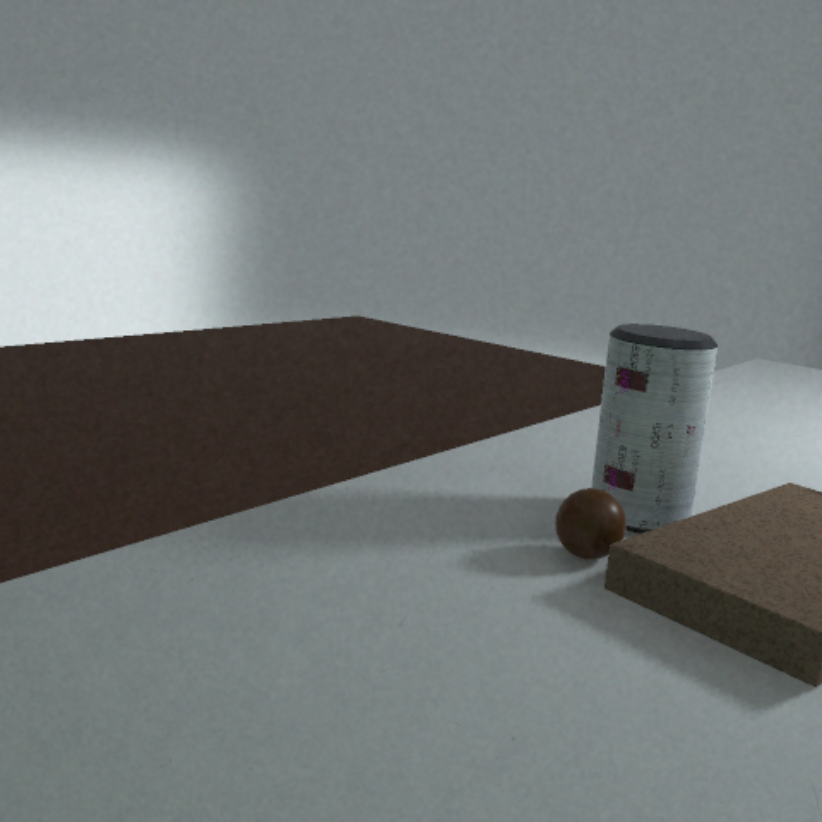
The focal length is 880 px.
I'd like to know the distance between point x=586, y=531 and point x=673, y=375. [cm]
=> 11.0 cm
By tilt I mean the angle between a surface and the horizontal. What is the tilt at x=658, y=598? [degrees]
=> 90°
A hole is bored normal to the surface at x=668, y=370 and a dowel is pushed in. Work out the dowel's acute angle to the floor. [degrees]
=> 0°
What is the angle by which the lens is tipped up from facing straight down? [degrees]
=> 76°
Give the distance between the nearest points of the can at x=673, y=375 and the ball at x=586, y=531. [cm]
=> 3.1 cm
